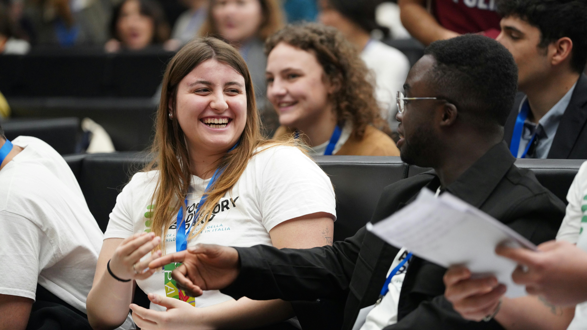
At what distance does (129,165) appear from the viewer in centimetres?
468

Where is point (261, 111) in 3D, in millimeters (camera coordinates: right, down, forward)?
(-162, -271, 5945)

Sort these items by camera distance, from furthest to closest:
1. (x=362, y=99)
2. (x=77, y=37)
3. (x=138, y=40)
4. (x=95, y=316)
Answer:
1. (x=77, y=37)
2. (x=138, y=40)
3. (x=362, y=99)
4. (x=95, y=316)

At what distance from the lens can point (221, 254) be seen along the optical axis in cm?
262

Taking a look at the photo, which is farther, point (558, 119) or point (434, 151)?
point (558, 119)

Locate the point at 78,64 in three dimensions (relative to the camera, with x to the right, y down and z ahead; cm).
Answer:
(-203, -95, 1103)

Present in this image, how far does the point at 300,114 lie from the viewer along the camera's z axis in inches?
214

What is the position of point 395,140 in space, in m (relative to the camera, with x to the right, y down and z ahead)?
(0.50, -0.12, 5.68)

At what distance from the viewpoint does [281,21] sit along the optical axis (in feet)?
28.1

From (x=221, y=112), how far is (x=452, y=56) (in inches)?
51.7

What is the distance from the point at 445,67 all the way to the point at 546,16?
5.40ft

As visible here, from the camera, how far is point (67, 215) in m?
3.62

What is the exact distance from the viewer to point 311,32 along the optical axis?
542 centimetres

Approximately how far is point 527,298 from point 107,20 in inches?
506

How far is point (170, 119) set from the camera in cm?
397

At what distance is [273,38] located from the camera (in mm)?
5602

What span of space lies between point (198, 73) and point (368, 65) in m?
3.98

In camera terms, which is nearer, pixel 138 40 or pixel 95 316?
pixel 95 316

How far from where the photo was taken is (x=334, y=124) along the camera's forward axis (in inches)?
215

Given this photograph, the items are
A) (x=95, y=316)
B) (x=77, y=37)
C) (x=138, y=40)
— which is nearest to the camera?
(x=95, y=316)

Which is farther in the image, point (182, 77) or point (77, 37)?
point (77, 37)

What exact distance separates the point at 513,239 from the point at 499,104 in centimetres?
80

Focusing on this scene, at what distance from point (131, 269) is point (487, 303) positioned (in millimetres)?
1142
